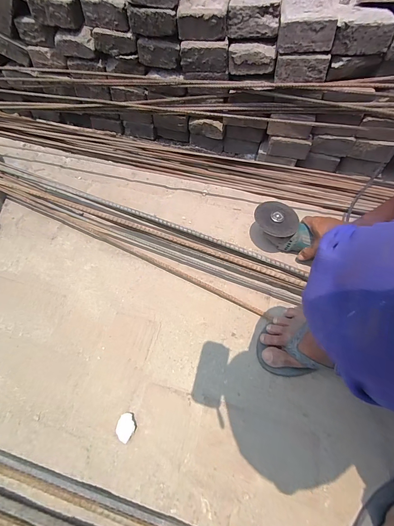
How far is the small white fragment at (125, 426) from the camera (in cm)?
47.3
